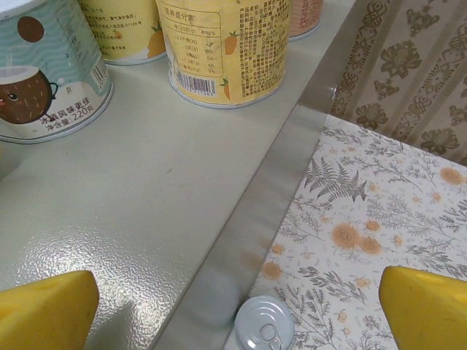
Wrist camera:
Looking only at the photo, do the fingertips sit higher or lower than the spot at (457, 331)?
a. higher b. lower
a
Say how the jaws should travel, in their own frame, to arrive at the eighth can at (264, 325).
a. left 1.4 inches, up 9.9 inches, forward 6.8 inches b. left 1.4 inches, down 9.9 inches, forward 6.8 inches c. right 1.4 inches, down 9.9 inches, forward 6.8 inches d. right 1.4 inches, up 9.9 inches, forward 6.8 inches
c
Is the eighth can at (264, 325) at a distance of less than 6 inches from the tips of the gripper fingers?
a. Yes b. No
b
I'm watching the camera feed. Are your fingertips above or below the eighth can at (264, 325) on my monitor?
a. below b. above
b
